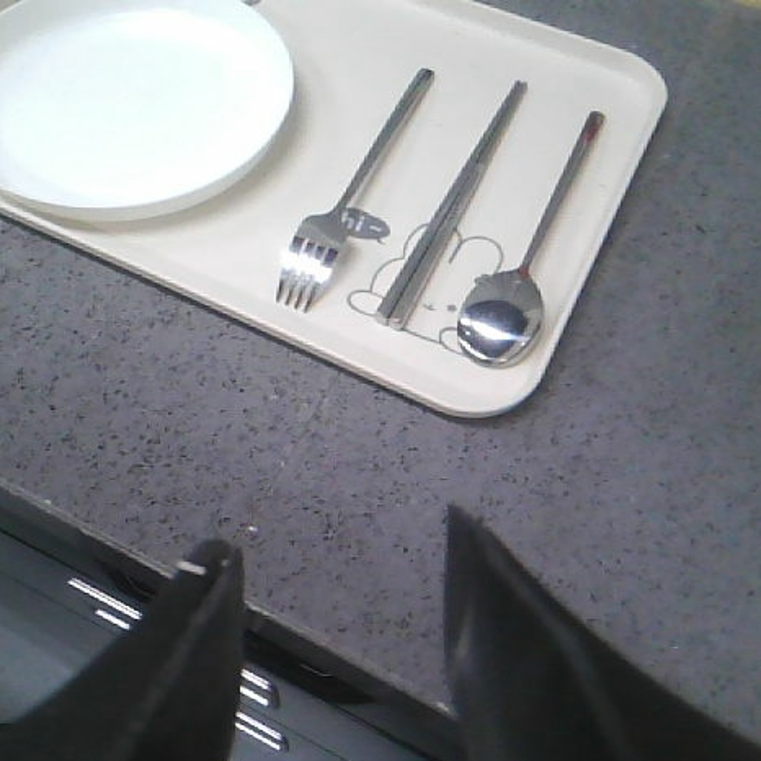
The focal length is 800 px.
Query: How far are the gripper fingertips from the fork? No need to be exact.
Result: Approximately 28 centimeters.
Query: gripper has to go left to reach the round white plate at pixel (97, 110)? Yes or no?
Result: Yes.
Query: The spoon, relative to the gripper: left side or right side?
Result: Right.
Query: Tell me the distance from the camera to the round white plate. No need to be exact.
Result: Approximately 44 centimeters.
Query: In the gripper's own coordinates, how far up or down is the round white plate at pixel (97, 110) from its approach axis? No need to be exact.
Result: 5 centimeters up.
